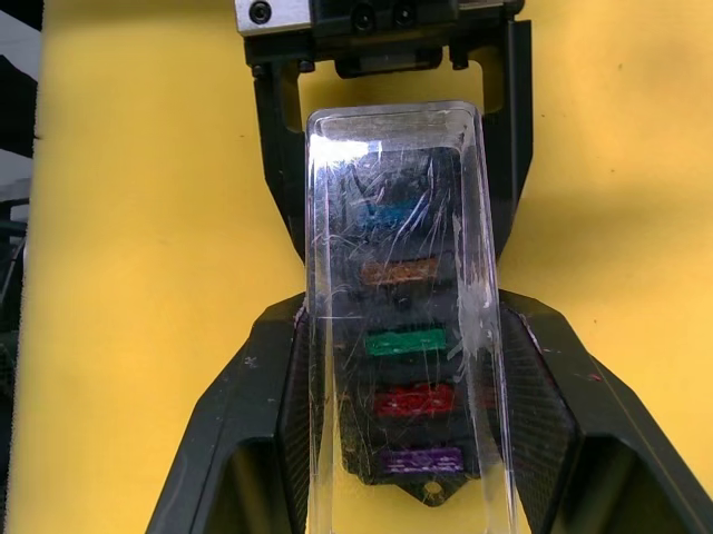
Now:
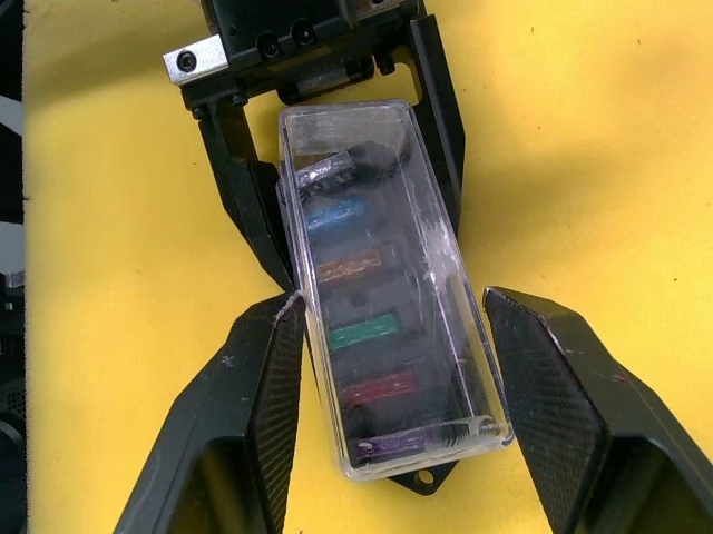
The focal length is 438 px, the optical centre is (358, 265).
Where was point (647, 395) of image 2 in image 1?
on the gripper
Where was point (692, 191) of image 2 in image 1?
out of view
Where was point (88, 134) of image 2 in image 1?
[120, 78]
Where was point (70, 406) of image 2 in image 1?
[68, 375]
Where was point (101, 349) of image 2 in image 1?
[111, 319]
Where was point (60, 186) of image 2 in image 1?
[81, 131]
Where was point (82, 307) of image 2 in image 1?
[93, 270]
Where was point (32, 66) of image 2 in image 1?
out of view
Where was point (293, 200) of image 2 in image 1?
moved
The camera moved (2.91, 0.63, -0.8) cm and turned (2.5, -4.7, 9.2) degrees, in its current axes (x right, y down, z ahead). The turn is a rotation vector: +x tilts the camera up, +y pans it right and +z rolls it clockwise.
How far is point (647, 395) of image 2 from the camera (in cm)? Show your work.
Same point in image 1: it moves with the camera, so can't triangulate
Depth ≈ 6.0 cm
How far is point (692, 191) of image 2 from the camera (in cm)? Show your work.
Same point in image 1: out of view, so can't triangulate
Depth ≈ 12.9 cm
